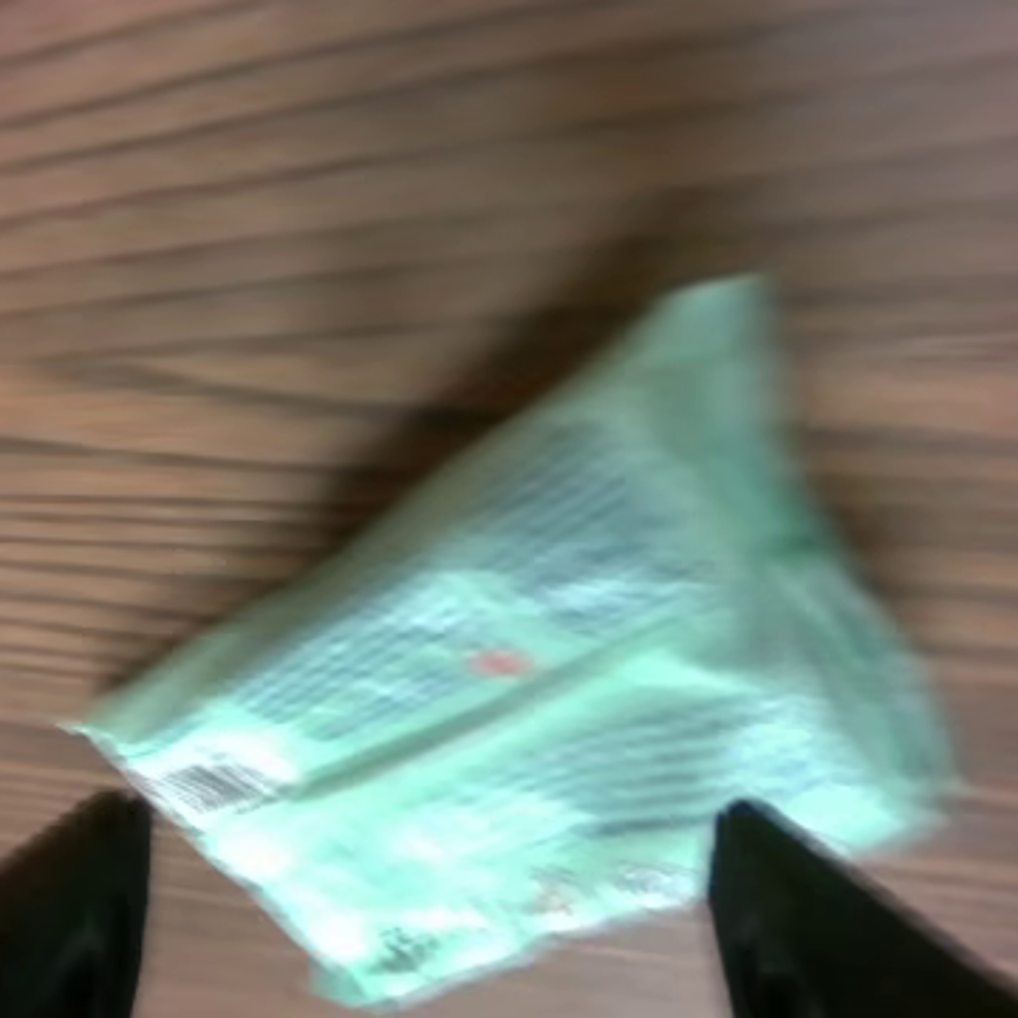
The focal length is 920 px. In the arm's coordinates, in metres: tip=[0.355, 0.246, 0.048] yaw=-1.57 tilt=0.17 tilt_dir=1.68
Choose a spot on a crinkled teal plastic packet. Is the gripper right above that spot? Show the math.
Crinkled teal plastic packet: at (592, 654)
Going straight down, the gripper lands at: (475, 668)
Offset right in the picture ≈ 0.015 m
Offset up in the picture ≈ 0.005 m
Picture right, in the arm's axes = (cos(yaw), sin(yaw)) = (cos(-1.57), sin(-1.57)) = (0.001, -1.000)
Picture up, in the arm's axes = (-sin(yaw), cos(yaw)) = (1.000, 0.001)
Move = offset right × picture right + offset up × picture up = 0.015 × (0.001, -1.000) + 0.005 × (1.000, 0.001) = (0.005, -0.015) m
Target = tip + move = (0.355, 0.246) + (0.005, -0.015) = (0.360, 0.231) m
Length of the move = √(0.005² + (-0.015)²) = 0.016 m
Lined up (within 0.02 m)? 0.016 < 0.02, so yes
